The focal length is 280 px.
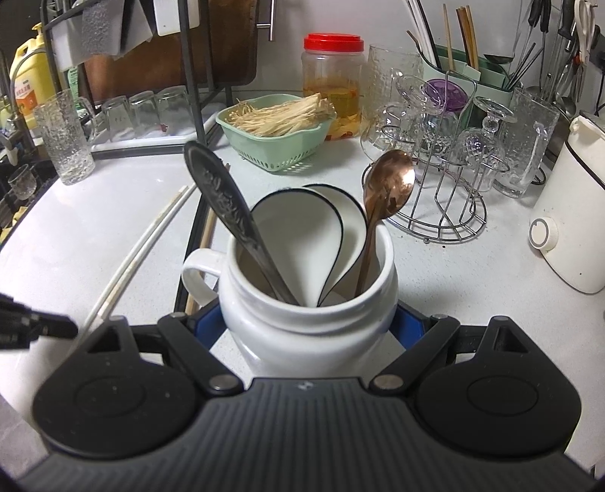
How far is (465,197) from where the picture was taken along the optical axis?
0.330 meters

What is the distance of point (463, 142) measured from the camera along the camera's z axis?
0.944ft

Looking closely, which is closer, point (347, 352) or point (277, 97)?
point (347, 352)

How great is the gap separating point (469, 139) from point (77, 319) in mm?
474

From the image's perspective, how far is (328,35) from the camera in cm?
33.3

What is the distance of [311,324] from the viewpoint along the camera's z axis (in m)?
0.088

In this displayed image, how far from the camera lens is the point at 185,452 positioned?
3.3 cm

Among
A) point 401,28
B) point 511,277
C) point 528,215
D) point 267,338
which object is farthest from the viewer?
point 401,28

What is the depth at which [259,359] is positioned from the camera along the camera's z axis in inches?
3.90

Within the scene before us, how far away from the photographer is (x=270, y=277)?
0.107 metres

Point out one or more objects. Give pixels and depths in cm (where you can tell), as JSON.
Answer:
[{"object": "white handled jar", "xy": [303, 344], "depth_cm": 9.0}, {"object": "white appliance", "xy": [567, 235]}, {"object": "red-lidded jar", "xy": [333, 76], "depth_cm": 36.9}, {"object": "dark metal spoon", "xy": [227, 201], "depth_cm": 9.0}, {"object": "copper spoon", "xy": [390, 186], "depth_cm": 11.1}]

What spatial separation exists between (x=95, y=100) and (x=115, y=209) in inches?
12.51

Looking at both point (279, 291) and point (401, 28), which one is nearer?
point (279, 291)

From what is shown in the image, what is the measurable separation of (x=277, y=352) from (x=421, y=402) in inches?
2.23

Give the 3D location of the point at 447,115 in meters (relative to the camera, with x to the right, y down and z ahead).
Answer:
(0.160, -0.134, 0.269)

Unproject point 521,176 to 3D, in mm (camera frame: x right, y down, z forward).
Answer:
(287, -75, 287)

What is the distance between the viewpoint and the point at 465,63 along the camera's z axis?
335 mm

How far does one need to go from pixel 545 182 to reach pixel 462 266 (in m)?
0.347
